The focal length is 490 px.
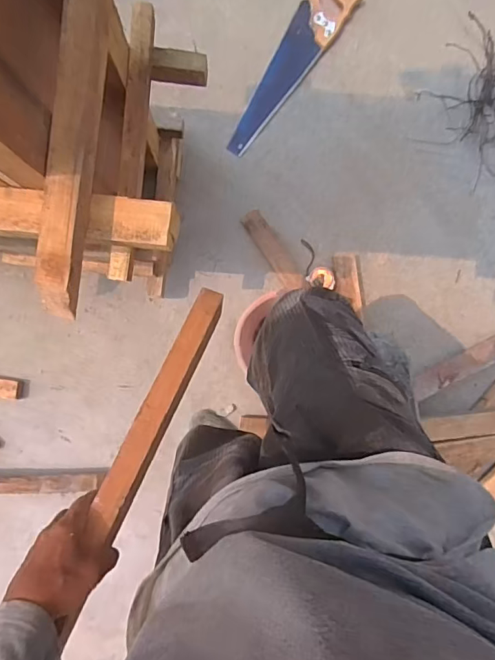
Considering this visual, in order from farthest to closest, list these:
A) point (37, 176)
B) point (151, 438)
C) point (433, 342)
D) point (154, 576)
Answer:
point (433, 342) → point (151, 438) → point (37, 176) → point (154, 576)

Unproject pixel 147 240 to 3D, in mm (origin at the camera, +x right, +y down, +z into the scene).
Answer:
(-119, -106, 577)

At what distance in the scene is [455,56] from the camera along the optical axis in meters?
1.378

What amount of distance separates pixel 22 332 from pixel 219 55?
3.063ft

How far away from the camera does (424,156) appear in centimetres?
135.0

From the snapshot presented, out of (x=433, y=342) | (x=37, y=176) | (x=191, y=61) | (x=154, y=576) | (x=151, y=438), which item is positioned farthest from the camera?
(x=433, y=342)

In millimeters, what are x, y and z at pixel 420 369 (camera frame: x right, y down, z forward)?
(463, 105, 1310)

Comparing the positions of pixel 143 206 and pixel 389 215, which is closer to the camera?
pixel 143 206

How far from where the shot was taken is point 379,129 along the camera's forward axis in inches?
53.40

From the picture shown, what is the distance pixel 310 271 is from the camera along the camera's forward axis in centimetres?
131.9

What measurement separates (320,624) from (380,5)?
5.292 feet

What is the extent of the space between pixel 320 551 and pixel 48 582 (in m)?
0.272

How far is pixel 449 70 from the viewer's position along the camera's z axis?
137.3cm

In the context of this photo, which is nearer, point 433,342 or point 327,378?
point 327,378

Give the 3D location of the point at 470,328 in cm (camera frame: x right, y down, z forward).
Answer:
(60.6, -0.5, 133.2)

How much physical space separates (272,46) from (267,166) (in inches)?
13.38

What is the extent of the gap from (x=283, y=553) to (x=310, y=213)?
1.164 metres

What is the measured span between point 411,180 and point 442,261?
0.783ft

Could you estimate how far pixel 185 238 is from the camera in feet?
4.403

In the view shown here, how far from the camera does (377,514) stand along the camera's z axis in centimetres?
40.0

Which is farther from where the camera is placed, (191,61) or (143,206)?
(191,61)

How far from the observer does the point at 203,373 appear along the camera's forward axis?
131.8 cm

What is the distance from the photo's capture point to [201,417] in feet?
4.231
